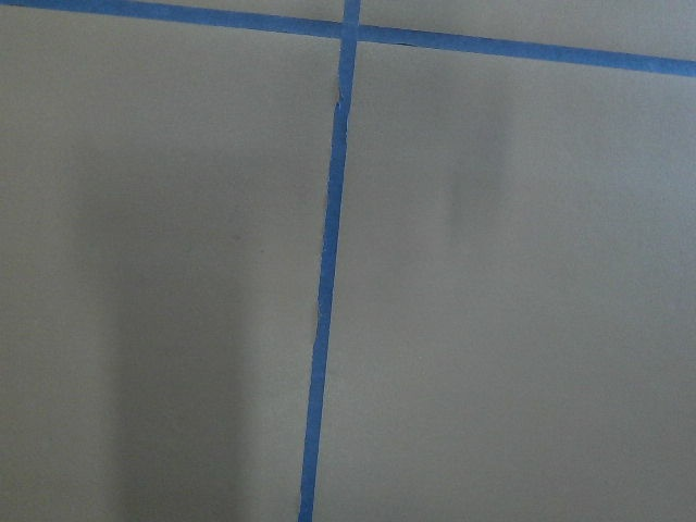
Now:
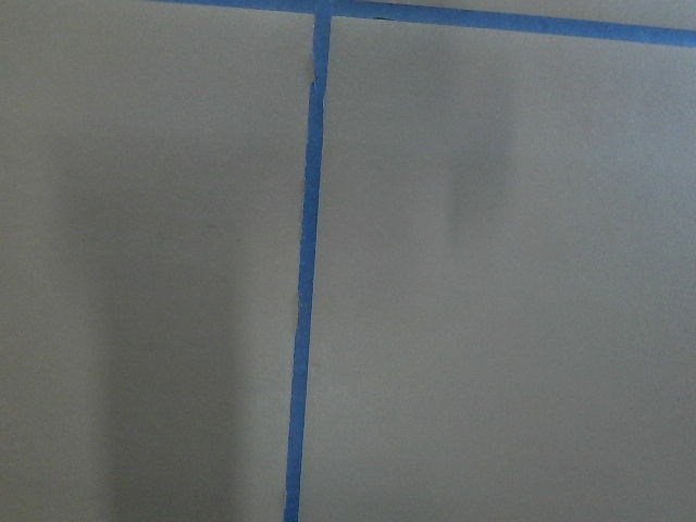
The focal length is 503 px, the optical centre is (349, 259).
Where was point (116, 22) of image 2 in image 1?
[153, 42]
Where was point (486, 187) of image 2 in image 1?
[500, 205]
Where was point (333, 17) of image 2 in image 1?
[358, 42]
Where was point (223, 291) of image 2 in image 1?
[246, 300]
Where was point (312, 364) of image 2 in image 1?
[329, 373]
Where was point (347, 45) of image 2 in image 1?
[371, 68]
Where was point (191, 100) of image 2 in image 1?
[222, 117]
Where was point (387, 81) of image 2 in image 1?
[408, 103]
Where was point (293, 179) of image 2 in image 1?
[316, 194]
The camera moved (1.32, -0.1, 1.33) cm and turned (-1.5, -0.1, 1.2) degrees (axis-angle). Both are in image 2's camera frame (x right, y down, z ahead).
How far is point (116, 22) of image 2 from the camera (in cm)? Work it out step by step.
Match in image 1: (153, 42)
Lens distortion: small
Corrected for the turn = (153, 42) rotated by (1.5, 0.1, -1.2) degrees = (147, 31)
Shift in x = 147 - 116 = 31 px
Pixels from centre = 147 - 349 = -202 px
Depth = (focal length * move right - pixels from centre * move ahead) / shift = (503 * 1.32 - (-202) * 1.33) / 31 = (663.96 - (-268.66)) / 31 = 932.62 / 31 = 30.1 cm
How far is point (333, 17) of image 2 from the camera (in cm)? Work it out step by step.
Match in image 1: (358, 42)
Lens distortion: small
Corrected for the turn = (358, 42) rotated by (1.5, 0.1, -1.2) degrees = (354, 26)
Shift in x = 354 - 333 = 21 px
Pixels from centre = 354 - 349 = 5 px
Depth = (focal length * move right - pixels from centre * move ahead) / shift = (503 * 1.32 - 5 * 1.33) / 21 = (663.96 - 6.65) / 21 = 657.31 / 21 = 31.3 cm
